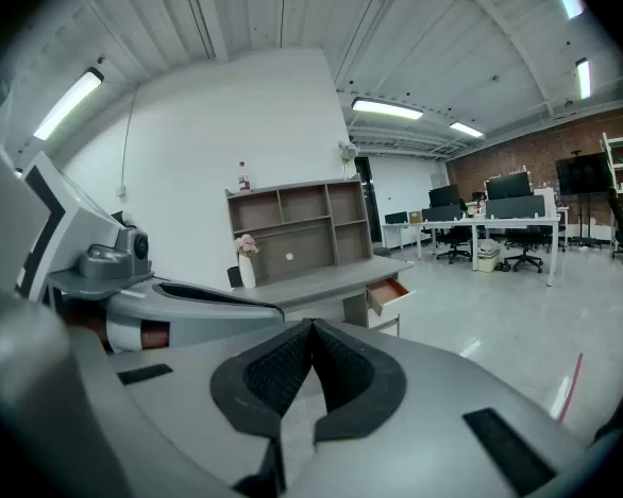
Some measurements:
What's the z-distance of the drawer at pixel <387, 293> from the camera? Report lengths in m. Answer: Around 0.819m.
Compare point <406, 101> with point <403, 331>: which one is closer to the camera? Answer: Point <403, 331>, I think.
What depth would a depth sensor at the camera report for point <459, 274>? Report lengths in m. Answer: 1.850m or so.
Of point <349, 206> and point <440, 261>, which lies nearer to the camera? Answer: Point <349, 206> is closest.
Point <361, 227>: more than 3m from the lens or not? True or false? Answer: False
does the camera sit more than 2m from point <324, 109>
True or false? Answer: False
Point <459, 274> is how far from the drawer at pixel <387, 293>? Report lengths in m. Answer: About 2.044m apart.
